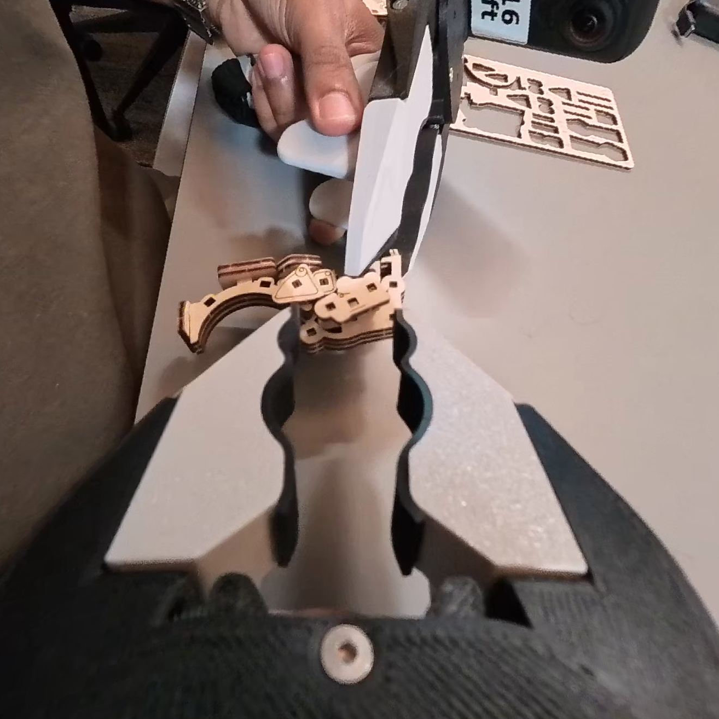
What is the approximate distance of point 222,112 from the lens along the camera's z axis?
0.26 meters

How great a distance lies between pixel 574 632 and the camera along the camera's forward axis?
2.24 inches

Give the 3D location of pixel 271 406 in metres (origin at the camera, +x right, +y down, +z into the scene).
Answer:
(-0.020, 0.011, 0.097)

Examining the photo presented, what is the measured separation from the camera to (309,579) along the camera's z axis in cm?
15.5

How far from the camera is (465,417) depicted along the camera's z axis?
0.09m

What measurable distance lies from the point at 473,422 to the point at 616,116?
0.34 metres

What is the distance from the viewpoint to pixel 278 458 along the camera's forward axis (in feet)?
0.26

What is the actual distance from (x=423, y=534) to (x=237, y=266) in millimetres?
128

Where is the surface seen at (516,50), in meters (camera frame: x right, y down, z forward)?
(0.122, -0.243, 0.346)

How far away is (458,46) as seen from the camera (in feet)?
0.70

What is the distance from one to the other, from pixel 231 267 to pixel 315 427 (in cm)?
7.2

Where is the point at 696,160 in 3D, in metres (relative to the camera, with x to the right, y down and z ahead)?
(0.239, -0.142, 0.319)

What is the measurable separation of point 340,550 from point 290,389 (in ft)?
0.26

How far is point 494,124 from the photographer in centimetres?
29.7

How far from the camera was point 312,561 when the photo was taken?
158mm

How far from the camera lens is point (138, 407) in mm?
171

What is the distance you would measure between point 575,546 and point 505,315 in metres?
0.17
